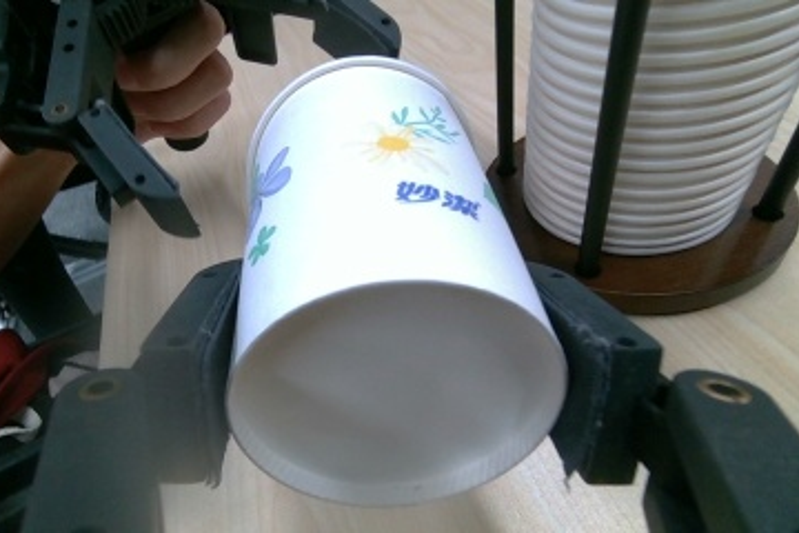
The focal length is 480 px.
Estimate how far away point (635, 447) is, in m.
0.066
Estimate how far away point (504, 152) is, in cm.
20.6
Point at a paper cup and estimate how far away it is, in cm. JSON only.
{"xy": [398, 371], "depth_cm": 6.2}
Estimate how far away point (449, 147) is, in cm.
8.2
